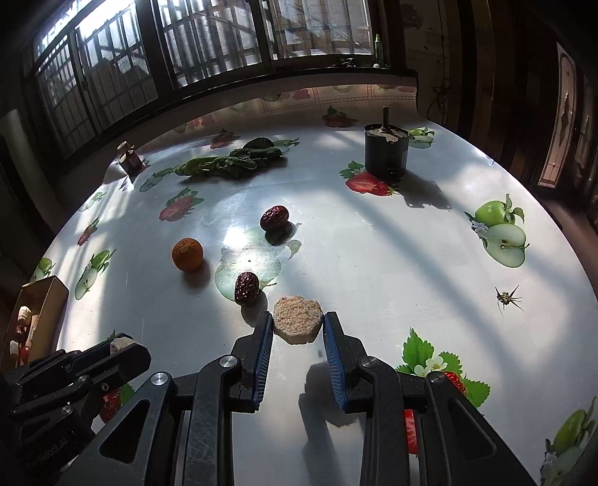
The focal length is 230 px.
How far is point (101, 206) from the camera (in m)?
0.401
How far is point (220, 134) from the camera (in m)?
0.482
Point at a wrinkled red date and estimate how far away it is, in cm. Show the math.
Position in the image: (275, 218)
Opposite edges: (260, 222), (288, 213)
Apparent size = √((288 − 260)² + (222 − 213)²) = 29 px
Actual size ≈ 3.0 cm
Distance = focal length × actual size ÷ apparent size = 230 × 3.0 ÷ 29 = 23.8 cm
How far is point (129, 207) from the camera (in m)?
0.342
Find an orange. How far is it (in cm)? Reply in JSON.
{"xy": [187, 252], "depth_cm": 19.2}
